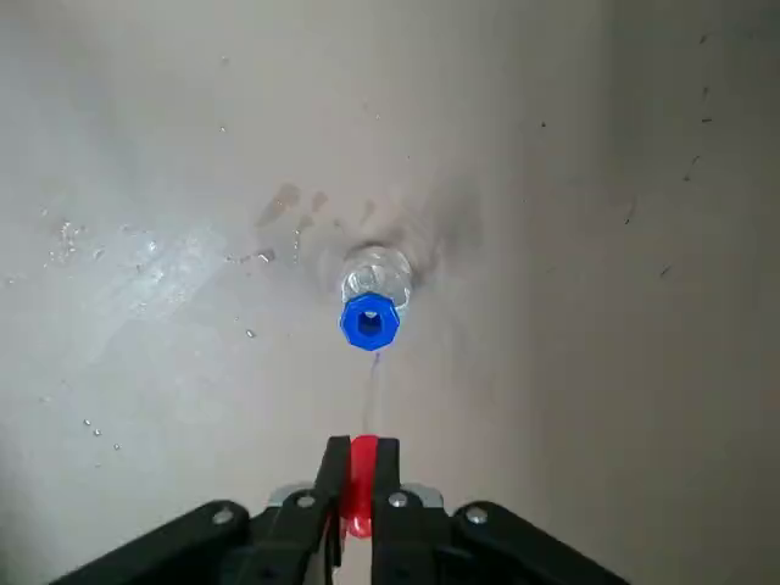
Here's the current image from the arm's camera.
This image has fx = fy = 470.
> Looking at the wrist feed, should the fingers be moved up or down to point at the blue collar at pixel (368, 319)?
Up
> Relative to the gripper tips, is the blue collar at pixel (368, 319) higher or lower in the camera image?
Higher
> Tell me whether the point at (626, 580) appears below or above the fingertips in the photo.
Below
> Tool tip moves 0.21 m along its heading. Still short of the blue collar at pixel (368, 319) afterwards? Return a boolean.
False
